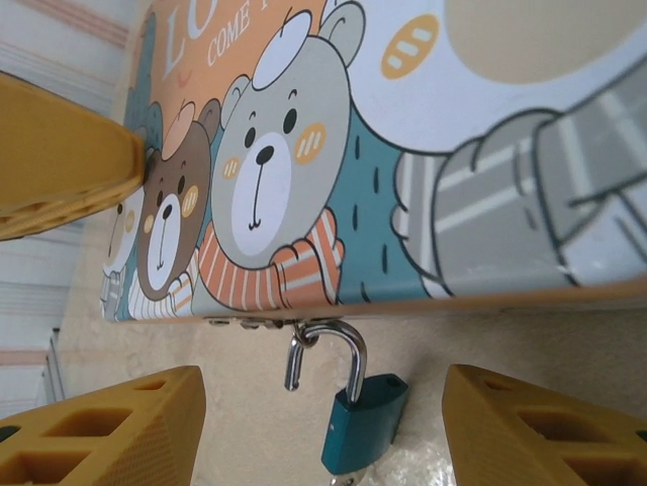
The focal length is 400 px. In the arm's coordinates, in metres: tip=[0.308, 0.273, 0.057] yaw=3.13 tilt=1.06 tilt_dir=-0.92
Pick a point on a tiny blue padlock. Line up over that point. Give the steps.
Tiny blue padlock: at (367, 409)
Where the gripper would land: (428, 384)
Error right in the picture ≈ -0.007 m
Error up in the picture ≈ -0.006 m
Picture right, in the arm's axes = (cos(yaw), sin(yaw)) = (cos(3.13), sin(3.13)) = (-1.000, 0.012)
Picture up, in the arm's axes = (-sin(yaw), cos(yaw)) = (-0.012, -1.000)
Move = error right * picture right + error up * picture up = -0.007 * (-1.000, 0.012) + (-0.006) * (-0.012, -1.000) = (0.007, 0.006) m
Target = tip + move = (0.308, 0.273) + (0.007, 0.006) = (0.315, 0.279) m
Distance to move = sqrt(0.007^2 + 0.006^2) = 0.009 m
Lined up to begin with (within 0.02 m)? 0.009 < 0.02, so yes
